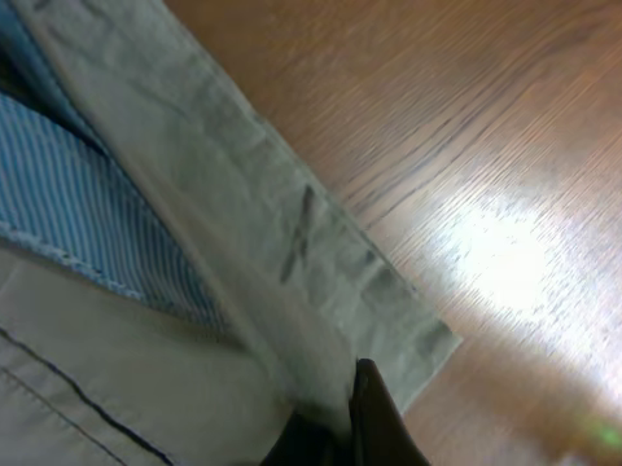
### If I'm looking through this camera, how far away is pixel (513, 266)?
26.6 cm

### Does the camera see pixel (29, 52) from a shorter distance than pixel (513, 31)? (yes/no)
yes

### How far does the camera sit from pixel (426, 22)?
23.4 cm

